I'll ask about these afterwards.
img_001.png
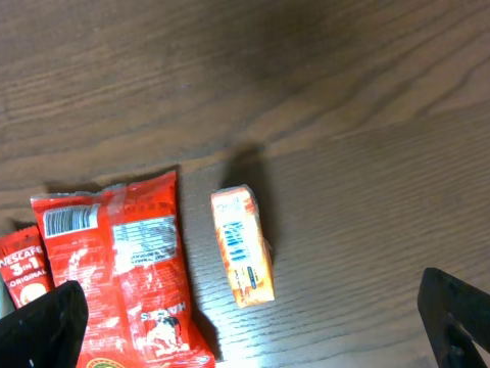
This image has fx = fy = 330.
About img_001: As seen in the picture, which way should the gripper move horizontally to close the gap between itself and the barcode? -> left
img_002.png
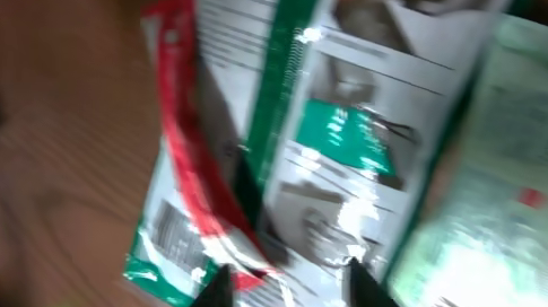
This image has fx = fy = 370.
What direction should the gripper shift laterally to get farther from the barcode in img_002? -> right
